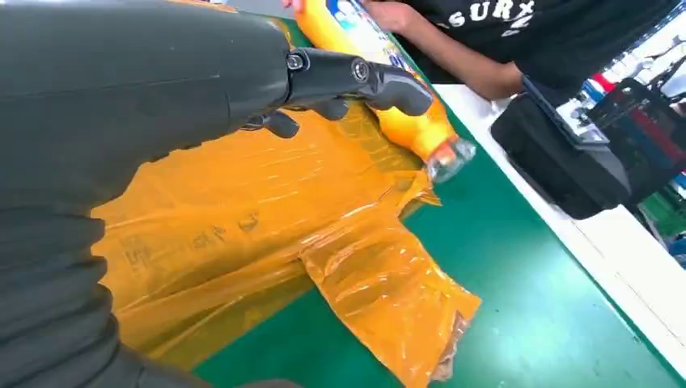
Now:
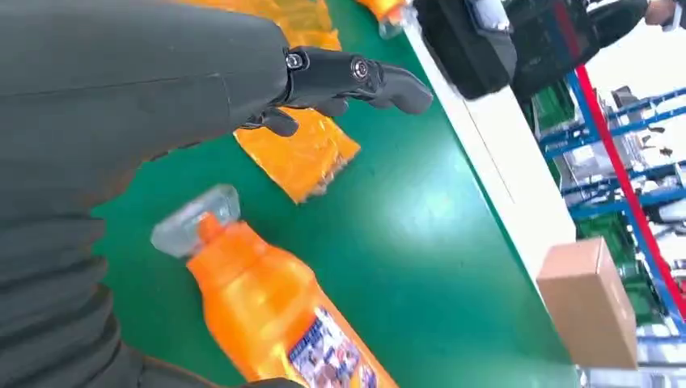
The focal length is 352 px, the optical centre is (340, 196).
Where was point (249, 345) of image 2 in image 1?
out of view
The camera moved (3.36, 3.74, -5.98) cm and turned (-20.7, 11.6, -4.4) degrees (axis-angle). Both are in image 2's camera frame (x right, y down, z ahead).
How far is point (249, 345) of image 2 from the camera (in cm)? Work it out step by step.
In image 1: out of view, so can't triangulate
Depth ≈ 22.5 cm
